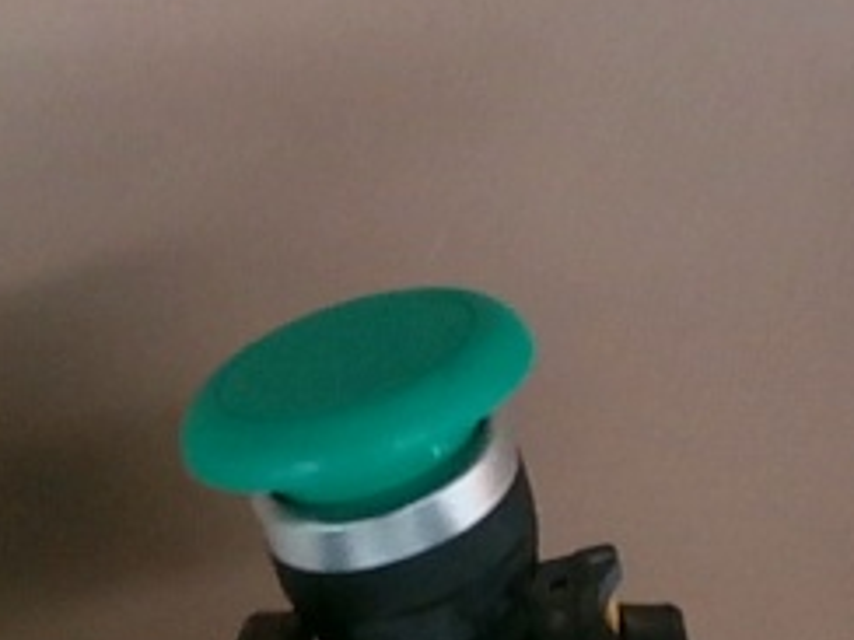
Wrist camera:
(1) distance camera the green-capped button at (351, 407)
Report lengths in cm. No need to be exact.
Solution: About 14 cm
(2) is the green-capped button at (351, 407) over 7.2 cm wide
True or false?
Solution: False
